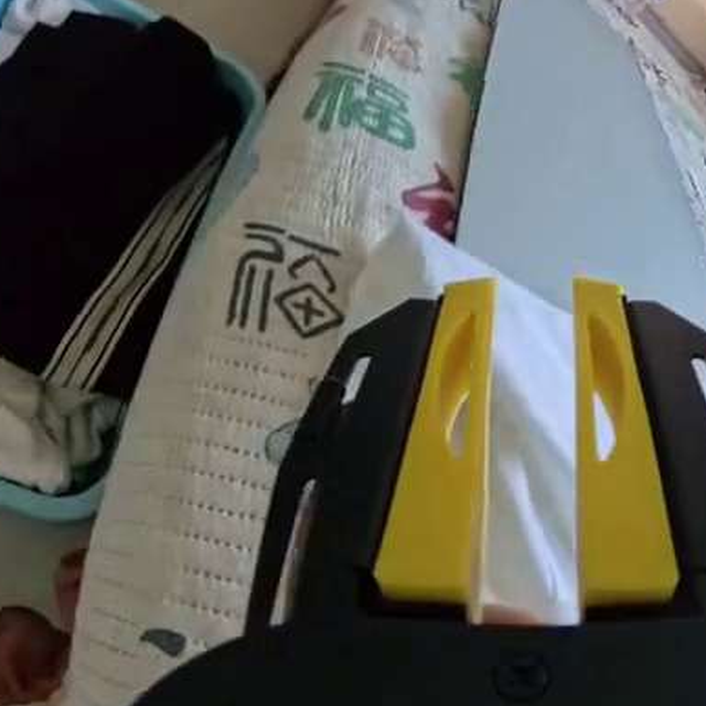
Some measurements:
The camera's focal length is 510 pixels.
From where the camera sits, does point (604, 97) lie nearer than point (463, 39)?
no

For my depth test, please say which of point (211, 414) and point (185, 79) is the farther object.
point (185, 79)

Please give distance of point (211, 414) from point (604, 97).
82.9 centimetres

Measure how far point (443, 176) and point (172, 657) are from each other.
37.8 centimetres

